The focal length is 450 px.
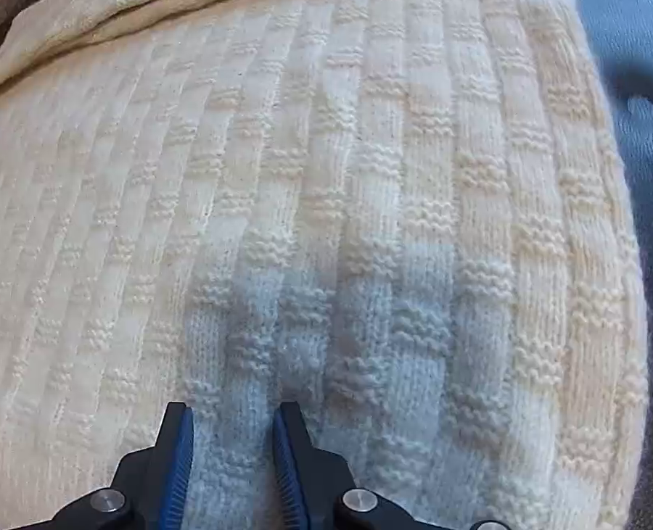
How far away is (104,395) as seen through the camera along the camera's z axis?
0.441 feet

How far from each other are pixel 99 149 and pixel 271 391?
14.3 cm

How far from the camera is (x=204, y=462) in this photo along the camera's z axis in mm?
118

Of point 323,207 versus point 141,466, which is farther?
point 323,207

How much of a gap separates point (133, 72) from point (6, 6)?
2.623 ft

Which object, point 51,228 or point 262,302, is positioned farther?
point 51,228

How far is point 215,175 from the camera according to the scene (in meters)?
0.154

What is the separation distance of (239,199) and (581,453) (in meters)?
0.126

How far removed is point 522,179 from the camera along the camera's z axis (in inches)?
4.64

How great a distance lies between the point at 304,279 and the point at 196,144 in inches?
2.99

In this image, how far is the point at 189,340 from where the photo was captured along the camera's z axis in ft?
0.437

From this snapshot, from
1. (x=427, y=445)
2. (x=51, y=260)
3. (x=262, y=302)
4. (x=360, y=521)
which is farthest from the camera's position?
(x=51, y=260)

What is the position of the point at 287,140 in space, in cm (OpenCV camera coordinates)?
(-1.2, -4.2, 14.9)

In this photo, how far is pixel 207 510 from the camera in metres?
0.111

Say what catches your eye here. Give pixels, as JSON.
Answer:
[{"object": "cream cable-knit sweater", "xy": [263, 194]}]

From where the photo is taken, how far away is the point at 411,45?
5.85 inches

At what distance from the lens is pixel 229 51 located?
0.182 meters

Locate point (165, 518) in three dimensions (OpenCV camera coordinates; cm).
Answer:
(-2.8, 4.8, 7.1)
